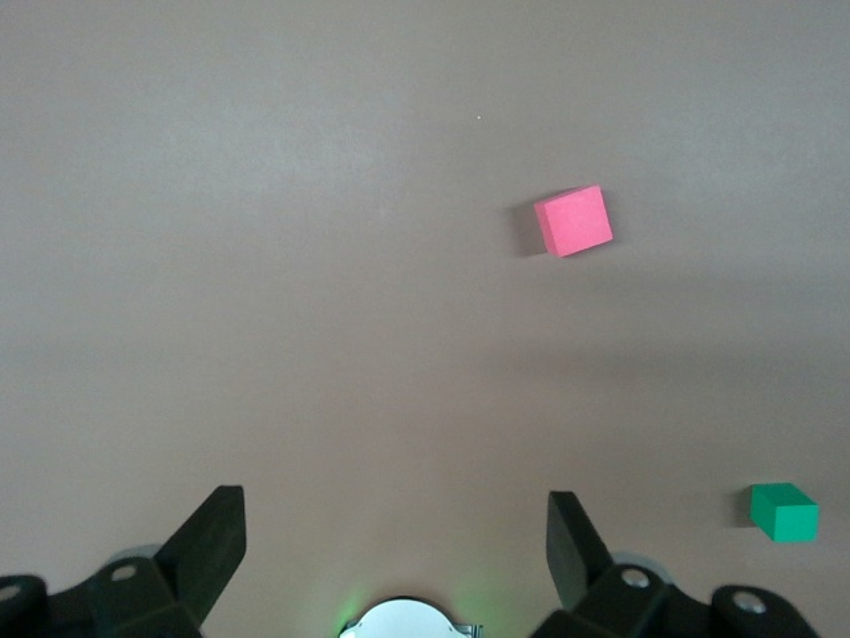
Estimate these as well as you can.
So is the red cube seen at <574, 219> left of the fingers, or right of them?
Right

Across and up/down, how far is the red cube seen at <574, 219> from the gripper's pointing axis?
161 millimeters to the right, 138 millimeters up

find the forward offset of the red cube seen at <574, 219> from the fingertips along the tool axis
387 millimeters

